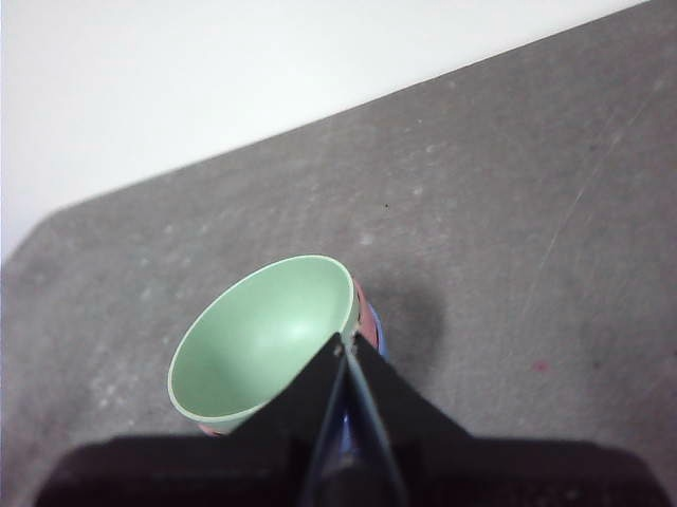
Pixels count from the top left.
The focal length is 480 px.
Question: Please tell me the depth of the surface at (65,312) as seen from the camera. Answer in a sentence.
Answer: I'd estimate 0.69 m.

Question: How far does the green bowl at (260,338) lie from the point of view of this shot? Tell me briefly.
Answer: 0.39 m or so.

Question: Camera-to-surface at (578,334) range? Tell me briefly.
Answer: Estimated at 0.36 m.

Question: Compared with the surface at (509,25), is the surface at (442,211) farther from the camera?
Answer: No

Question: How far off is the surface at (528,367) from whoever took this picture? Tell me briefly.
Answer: Looks like 0.36 m.

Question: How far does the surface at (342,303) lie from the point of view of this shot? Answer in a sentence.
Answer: I'd say 0.36 m.

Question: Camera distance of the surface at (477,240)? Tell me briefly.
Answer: 0.47 m or so.

